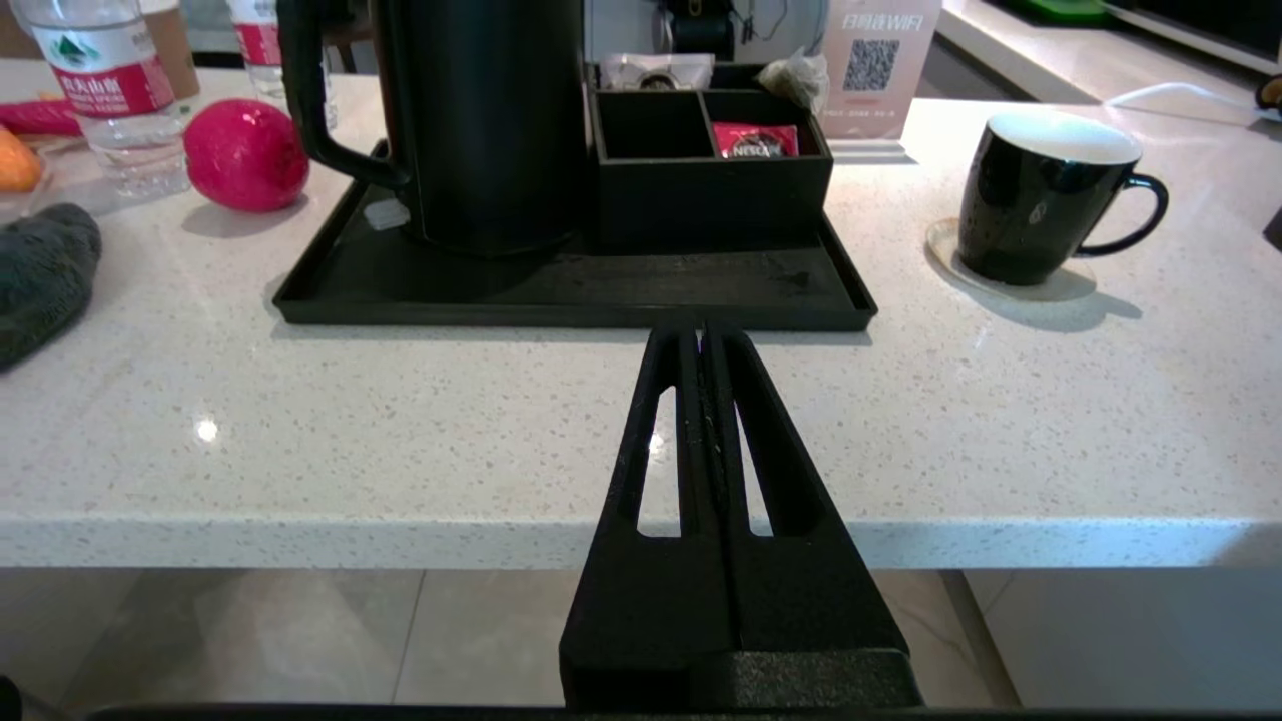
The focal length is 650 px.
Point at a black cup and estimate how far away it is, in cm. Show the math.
Location: (1042, 190)
Endpoints: (1042, 282), (1088, 120)
Size in pixels = √((1088 - 1042)² + (282 - 120)²) = 168 px
Real size ≈ 10.8 cm
Distance from the camera = focal length · real size / size in pixels = 650 · 10.8 / 168 = 41.8 cm
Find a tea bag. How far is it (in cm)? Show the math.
Location: (796, 74)
Endpoints: (776, 61), (828, 91)
Size in pixels = √((828 - 776)² + (91 - 61)²) = 60 px
Real size ≈ 4.6 cm
Distance from the camera = focal length · real size / size in pixels = 650 · 4.6 / 60 = 49.8 cm
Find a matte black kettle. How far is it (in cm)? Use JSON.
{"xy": [481, 111], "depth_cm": 38.7}
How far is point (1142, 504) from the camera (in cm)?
31.3
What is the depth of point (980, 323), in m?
0.41
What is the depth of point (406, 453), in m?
0.32
